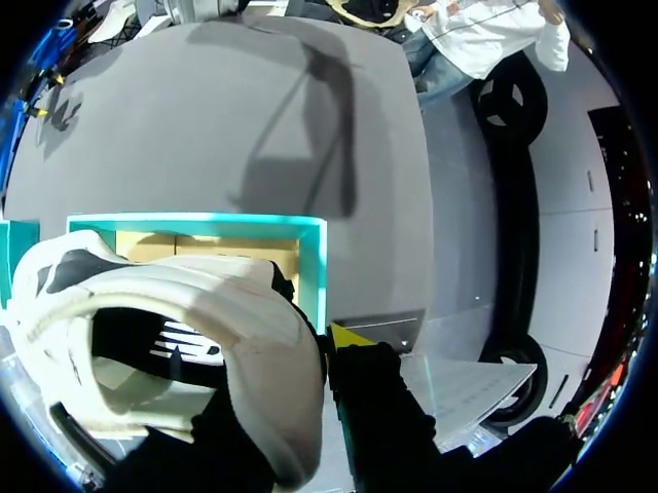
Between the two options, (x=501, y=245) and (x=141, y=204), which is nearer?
(x=141, y=204)

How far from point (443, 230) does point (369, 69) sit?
4.236 ft

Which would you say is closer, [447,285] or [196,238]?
[196,238]

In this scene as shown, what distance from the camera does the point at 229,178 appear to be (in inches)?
13.08

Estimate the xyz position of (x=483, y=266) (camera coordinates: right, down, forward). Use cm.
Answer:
(142.3, 18.2, 151.8)

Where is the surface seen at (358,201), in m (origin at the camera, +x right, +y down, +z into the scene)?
(0.067, -0.080, 0.388)

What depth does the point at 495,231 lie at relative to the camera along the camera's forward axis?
1560 millimetres

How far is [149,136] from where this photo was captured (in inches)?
11.31

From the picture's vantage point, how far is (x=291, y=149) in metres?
0.358

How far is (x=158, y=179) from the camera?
298 mm

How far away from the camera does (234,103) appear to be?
32.9 cm

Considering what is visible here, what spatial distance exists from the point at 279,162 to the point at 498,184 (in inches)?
89.82

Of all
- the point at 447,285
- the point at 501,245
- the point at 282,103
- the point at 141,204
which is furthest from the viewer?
the point at 501,245

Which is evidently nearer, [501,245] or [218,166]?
[218,166]

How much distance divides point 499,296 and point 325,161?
7.401ft

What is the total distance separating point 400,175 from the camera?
1.351ft

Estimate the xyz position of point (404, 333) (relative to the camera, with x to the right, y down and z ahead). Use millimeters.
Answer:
(178, 188, 417)

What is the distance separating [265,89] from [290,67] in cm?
9.0

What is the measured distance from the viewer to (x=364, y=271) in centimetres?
39.2

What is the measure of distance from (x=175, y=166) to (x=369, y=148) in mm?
370

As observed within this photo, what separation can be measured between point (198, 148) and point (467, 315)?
2016mm

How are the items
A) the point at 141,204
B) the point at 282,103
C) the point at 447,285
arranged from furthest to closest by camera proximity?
the point at 447,285 → the point at 282,103 → the point at 141,204

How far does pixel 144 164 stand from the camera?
0.288 m
